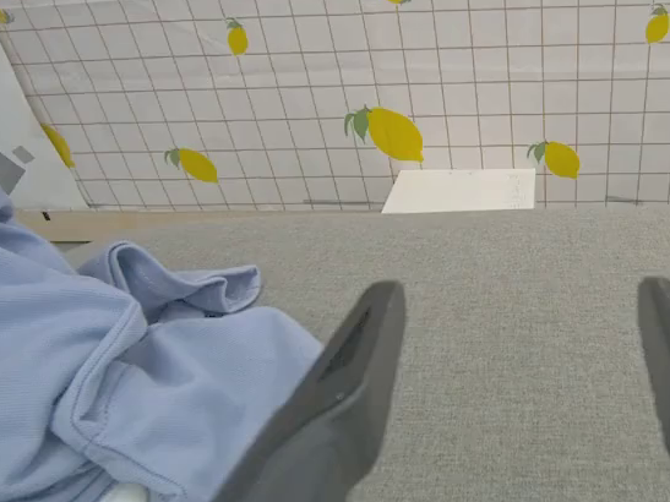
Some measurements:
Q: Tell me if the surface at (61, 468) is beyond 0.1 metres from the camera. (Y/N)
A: Y
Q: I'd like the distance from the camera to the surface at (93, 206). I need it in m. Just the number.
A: 1.210
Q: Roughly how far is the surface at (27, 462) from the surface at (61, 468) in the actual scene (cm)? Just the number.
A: 1.1
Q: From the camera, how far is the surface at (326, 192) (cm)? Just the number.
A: 104.9
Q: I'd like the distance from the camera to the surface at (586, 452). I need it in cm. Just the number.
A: 22.9
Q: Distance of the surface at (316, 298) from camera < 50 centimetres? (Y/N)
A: Y
